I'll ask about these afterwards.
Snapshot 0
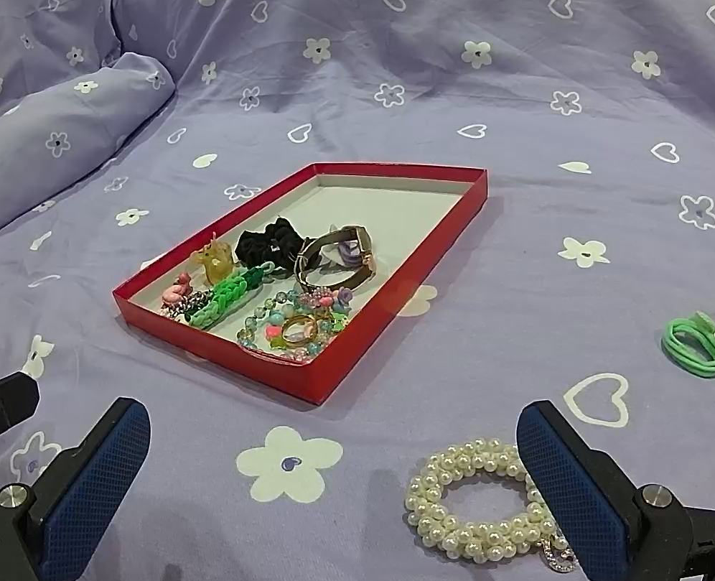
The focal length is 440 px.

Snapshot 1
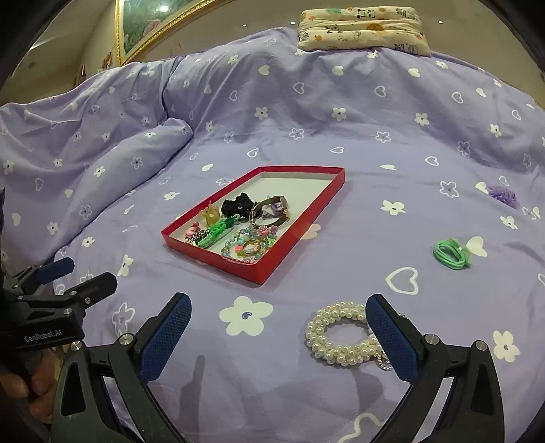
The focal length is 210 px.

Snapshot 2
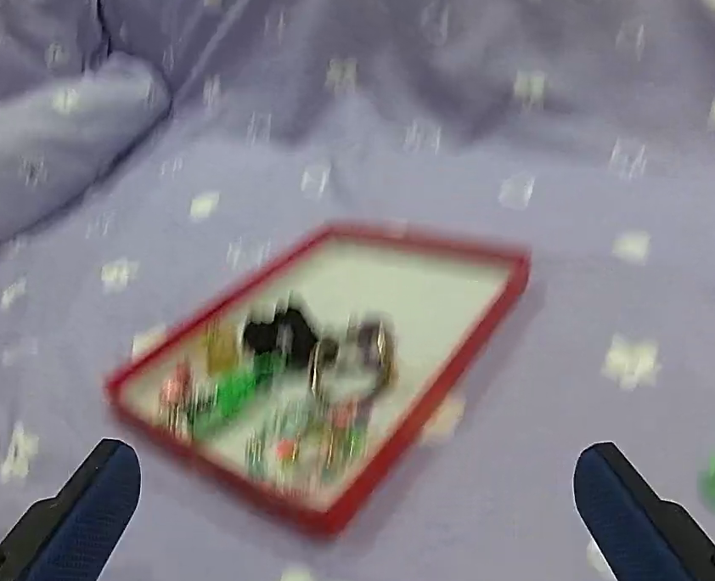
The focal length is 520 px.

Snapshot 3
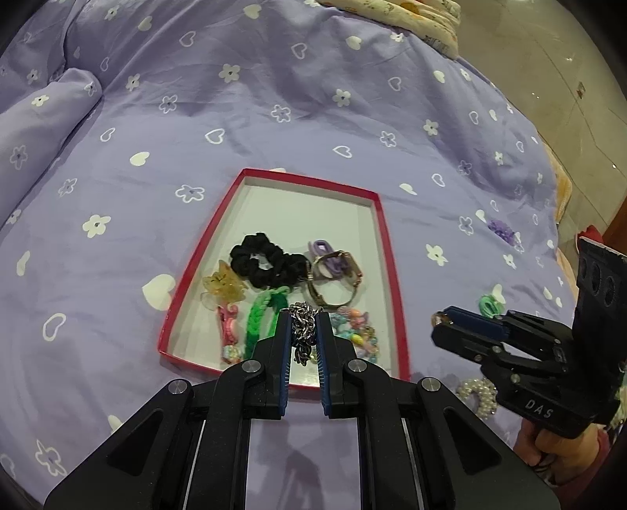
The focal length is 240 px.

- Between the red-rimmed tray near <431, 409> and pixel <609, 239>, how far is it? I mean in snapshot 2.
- The distance is about 26.3cm.
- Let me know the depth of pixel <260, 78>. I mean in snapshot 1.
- Looks like 53.0cm.
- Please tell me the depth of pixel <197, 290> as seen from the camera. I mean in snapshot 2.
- I'd estimate 47.8cm.
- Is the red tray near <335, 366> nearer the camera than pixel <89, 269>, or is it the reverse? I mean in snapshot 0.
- The red tray near <335, 366> is closer.
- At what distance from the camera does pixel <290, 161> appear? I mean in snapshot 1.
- Close to 50.0cm.
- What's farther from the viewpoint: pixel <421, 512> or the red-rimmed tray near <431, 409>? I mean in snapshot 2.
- The red-rimmed tray near <431, 409> is more distant.
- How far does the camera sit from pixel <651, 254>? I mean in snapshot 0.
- Roughly 28.9cm.
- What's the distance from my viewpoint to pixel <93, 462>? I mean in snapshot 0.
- Roughly 7.6cm from the viewpoint.
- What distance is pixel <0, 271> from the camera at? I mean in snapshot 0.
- 41.4cm.
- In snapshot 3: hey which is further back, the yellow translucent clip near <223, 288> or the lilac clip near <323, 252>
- That would be the lilac clip.
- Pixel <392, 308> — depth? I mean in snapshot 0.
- 27.3cm or so.
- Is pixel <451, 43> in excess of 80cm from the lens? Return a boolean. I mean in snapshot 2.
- false
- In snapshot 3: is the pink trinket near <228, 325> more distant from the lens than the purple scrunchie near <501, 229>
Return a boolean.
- false
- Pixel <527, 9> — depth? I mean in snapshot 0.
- The depth is 50.0cm.
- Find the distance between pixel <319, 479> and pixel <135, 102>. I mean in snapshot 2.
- The distance is about 71.8cm.
